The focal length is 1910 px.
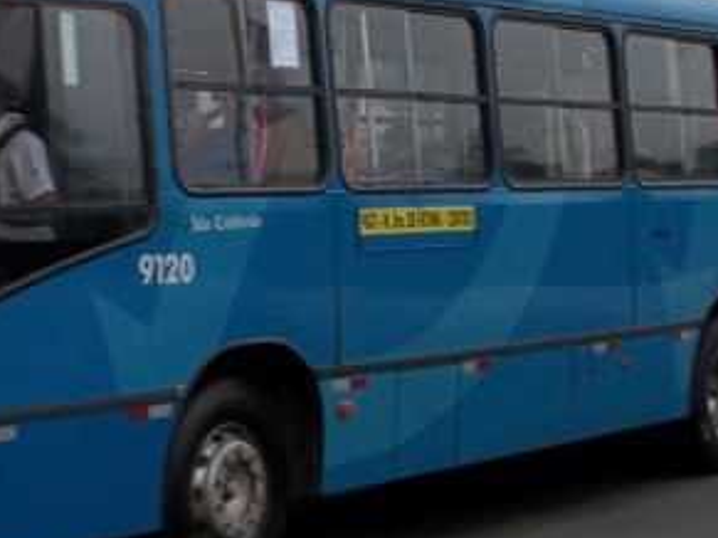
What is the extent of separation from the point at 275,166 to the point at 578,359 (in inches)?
113

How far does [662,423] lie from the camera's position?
11774mm

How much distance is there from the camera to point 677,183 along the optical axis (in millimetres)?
11792

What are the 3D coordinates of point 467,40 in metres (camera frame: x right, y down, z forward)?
(0.57, -1.19, 9.97)

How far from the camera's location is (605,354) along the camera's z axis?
432 inches

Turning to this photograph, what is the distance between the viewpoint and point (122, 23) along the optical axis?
7714mm

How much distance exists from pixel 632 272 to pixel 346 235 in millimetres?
2927

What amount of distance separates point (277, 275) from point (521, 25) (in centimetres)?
273

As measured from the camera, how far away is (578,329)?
10.7 meters

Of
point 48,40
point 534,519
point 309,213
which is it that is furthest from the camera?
point 534,519

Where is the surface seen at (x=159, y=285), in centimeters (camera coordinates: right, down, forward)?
(-81, 7, 774)

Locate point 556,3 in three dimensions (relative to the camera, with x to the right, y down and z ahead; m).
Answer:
(1.10, -1.49, 10.74)

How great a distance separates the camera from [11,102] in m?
7.15

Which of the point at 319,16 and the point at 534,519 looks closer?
the point at 319,16

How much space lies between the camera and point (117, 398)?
7506 millimetres

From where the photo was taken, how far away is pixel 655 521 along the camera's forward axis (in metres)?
10.5

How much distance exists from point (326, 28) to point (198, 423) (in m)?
2.10

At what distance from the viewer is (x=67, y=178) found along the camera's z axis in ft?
24.2

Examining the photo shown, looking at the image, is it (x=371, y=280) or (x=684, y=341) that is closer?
(x=371, y=280)

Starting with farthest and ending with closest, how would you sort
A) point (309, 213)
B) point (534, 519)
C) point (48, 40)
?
point (534, 519)
point (309, 213)
point (48, 40)

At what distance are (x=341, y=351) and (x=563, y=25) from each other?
9.62 ft

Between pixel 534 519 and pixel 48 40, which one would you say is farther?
pixel 534 519

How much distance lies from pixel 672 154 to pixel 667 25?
31.3 inches
